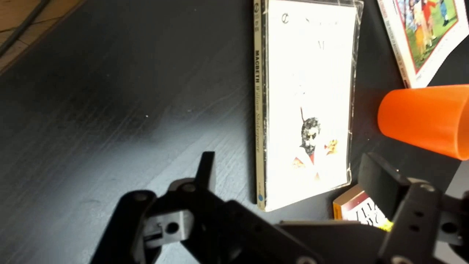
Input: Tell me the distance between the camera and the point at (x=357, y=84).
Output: 29.0 cm
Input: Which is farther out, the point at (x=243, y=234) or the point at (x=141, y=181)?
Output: the point at (x=141, y=181)
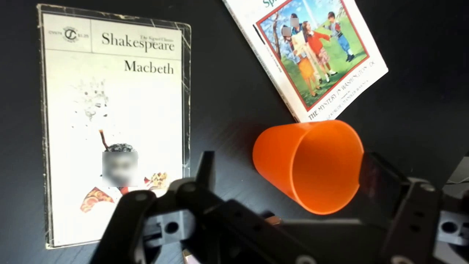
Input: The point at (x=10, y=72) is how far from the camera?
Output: 19.4 cm
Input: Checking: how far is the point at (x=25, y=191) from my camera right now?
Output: 20.3 cm
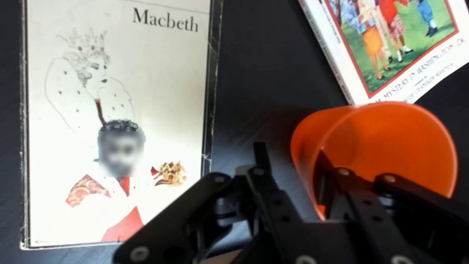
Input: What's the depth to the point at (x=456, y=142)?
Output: 27.6 cm
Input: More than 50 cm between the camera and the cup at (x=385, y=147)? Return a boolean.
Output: false
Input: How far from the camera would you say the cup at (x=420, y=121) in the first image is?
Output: 27.2 cm
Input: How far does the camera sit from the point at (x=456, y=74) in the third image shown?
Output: 26.2 cm
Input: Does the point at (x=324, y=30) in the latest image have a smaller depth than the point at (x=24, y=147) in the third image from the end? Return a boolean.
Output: false
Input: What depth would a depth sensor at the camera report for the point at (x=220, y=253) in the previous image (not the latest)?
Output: 10.0 cm
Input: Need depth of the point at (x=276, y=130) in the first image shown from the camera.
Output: 22.3 cm
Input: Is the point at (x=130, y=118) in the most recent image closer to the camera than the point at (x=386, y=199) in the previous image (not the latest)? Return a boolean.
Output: false
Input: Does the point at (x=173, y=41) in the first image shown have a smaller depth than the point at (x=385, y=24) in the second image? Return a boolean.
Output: true
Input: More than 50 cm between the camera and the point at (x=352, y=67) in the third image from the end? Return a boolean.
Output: false
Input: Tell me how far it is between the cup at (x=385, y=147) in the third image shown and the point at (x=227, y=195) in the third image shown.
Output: 13.3 cm
